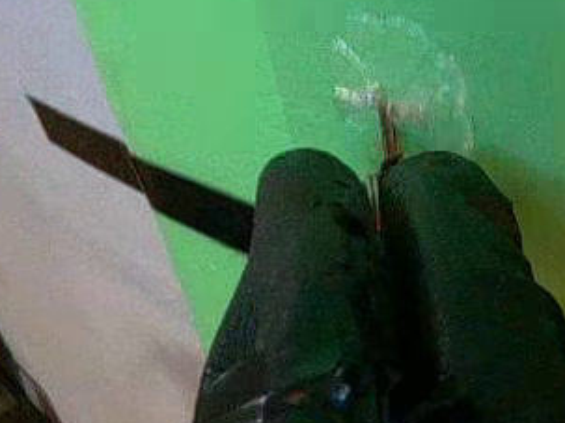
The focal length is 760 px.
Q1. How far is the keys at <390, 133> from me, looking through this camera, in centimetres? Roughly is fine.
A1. 11

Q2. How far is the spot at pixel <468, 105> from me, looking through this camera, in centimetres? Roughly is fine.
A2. 10

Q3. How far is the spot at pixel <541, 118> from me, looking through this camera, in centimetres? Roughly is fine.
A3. 9

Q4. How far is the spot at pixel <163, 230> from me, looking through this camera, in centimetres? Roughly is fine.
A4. 21

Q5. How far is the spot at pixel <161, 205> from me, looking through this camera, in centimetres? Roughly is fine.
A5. 20

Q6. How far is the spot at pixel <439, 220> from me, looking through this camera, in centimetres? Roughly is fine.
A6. 8

